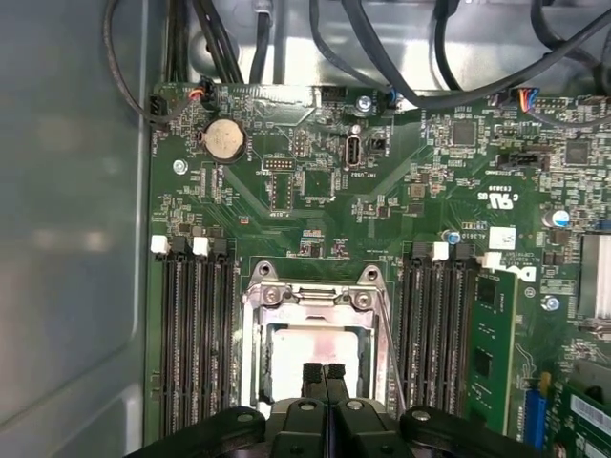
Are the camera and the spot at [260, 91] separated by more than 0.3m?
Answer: No
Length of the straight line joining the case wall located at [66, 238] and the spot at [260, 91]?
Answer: The distance is about 0.115m.
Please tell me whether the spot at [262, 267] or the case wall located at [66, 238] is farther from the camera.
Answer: The more distant is the spot at [262, 267].
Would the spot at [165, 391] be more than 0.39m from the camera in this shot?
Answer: No
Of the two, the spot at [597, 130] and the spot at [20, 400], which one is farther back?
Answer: The spot at [597, 130] lies farther out.
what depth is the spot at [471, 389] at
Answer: That's 0.186m.
